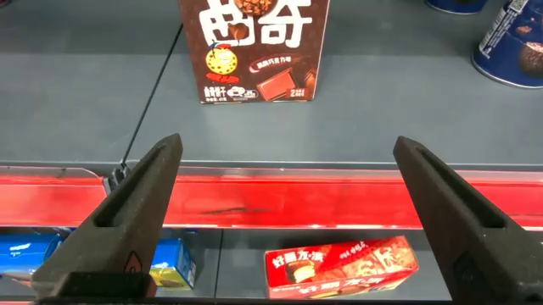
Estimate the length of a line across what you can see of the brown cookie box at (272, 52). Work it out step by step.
Actual size ≈ 8.9 cm
Edge pixels: (189, 52), (321, 52)
Size in the image = 321 - 189 = 132 px
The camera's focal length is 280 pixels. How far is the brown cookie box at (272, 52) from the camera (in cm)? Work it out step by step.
Distance = focal length × actual size / size in the image = 280 × 8.9 / 132 = 18.9 cm
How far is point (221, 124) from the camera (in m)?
0.208
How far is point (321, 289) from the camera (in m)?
0.438
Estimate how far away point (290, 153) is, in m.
0.191
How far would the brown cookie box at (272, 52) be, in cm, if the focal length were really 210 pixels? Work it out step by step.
Distance = focal length × actual size / size in the image = 210 × 8.9 / 132 = 14.2 cm
